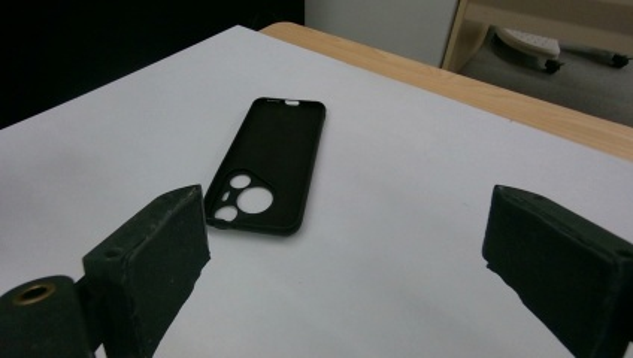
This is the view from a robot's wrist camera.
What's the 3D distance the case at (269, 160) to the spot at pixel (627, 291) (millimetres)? About 256 mm.
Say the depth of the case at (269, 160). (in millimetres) About 293 mm.
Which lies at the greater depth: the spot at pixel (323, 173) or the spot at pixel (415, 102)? The spot at pixel (415, 102).
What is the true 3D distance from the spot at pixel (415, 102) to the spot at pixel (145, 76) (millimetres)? About 327 mm.
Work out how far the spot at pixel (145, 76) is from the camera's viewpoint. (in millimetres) About 401 mm.
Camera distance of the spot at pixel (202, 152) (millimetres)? About 303 mm.
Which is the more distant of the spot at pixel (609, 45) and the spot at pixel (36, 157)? The spot at pixel (609, 45).
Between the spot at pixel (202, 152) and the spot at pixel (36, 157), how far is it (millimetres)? About 157 mm.
